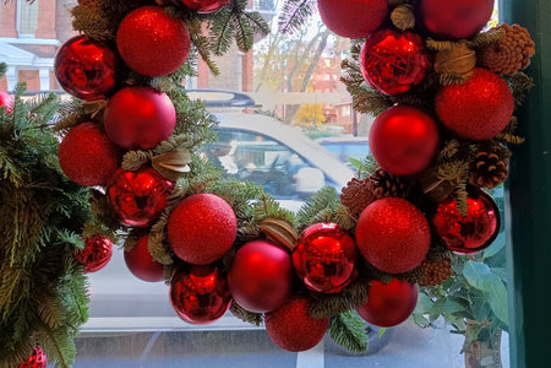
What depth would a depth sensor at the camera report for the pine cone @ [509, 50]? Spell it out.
sixty-eight centimetres
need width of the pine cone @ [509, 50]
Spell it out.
five centimetres
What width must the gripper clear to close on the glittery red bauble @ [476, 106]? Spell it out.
eight centimetres
